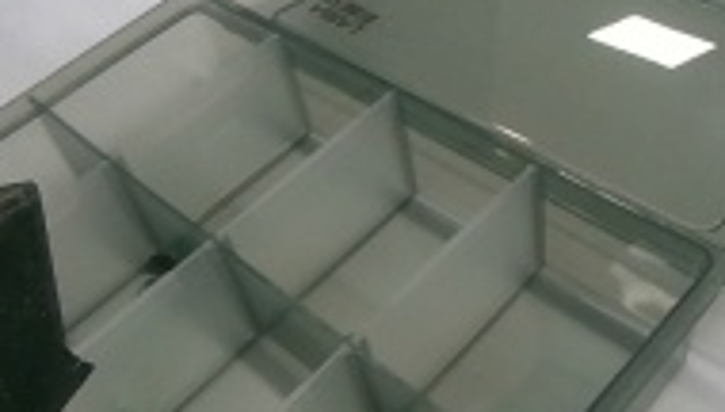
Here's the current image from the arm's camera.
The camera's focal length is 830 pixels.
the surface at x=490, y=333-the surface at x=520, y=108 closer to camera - The surface at x=490, y=333
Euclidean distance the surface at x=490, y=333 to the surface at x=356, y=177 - 0.056 metres
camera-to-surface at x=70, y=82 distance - 0.264 metres
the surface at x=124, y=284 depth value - 0.253 metres
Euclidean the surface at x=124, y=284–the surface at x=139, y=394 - 0.055 metres
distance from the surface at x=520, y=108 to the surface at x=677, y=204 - 0.063 metres
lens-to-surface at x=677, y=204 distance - 0.234 metres
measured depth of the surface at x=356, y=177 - 0.231 metres
